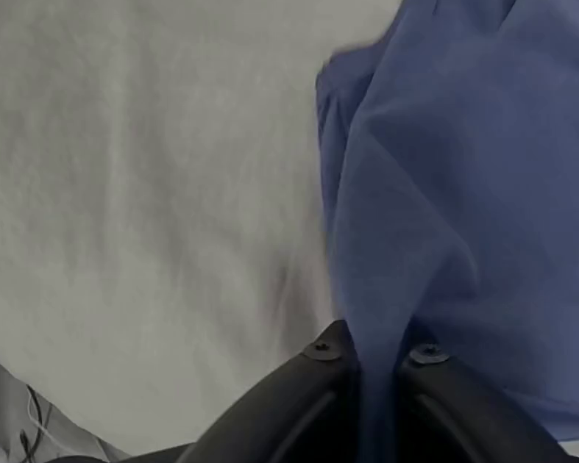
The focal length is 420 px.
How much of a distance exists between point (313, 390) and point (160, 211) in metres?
0.105

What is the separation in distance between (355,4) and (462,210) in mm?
119

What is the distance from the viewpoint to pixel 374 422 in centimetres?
9.9

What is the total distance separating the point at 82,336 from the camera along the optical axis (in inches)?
6.29

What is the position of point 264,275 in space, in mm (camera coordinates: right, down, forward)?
(-9, 16, 155)

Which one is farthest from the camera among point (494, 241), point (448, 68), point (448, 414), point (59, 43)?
point (59, 43)

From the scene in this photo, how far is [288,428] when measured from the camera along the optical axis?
0.076m

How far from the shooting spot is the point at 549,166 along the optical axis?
0.494 feet

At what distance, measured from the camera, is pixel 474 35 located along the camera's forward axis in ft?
0.568

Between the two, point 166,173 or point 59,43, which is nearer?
point 166,173

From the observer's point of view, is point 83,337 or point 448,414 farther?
point 83,337

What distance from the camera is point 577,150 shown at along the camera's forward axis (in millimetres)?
151

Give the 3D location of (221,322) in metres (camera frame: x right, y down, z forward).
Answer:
(-0.025, 0.033, 0.153)

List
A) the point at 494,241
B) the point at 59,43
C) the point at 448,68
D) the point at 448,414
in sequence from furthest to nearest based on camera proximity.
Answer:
the point at 59,43 > the point at 448,68 > the point at 494,241 > the point at 448,414

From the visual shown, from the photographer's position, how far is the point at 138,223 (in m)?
0.165

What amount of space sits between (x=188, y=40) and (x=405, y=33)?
0.107 m

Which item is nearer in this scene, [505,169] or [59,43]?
[505,169]

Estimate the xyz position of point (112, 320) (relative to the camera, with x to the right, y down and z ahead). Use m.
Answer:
(-0.070, 0.037, 0.158)

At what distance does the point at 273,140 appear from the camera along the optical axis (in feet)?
0.555

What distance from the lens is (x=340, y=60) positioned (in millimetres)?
176

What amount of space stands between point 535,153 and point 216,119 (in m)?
0.137

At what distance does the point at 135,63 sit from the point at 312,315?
0.143 meters

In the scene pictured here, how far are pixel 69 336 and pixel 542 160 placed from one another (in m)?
0.210
